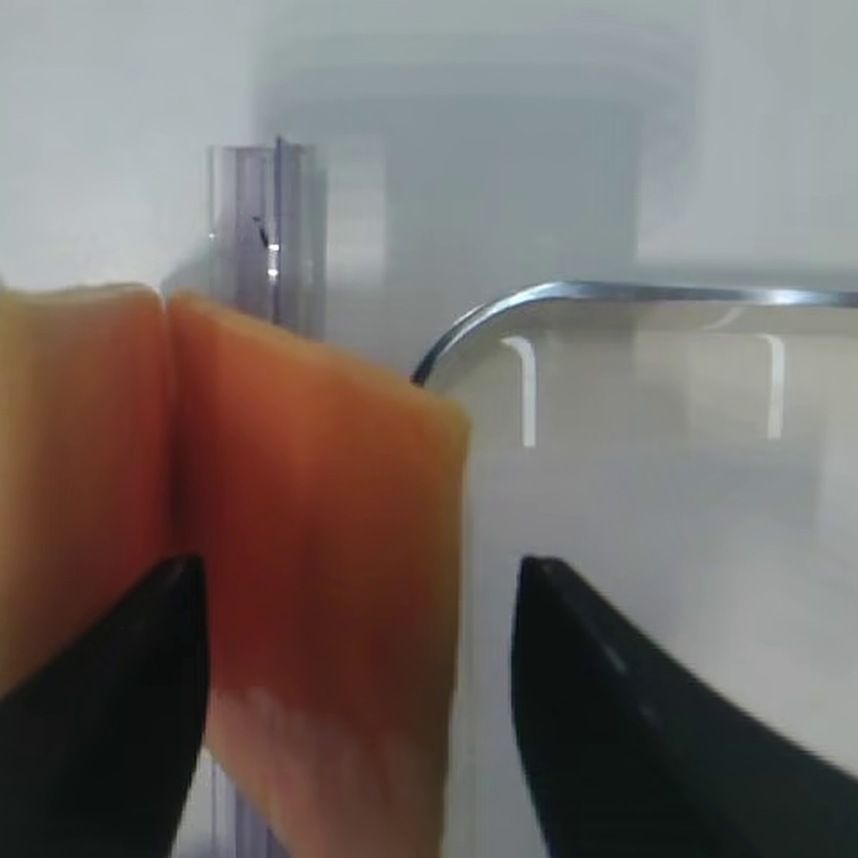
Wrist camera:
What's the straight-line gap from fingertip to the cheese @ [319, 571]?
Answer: 0.7cm
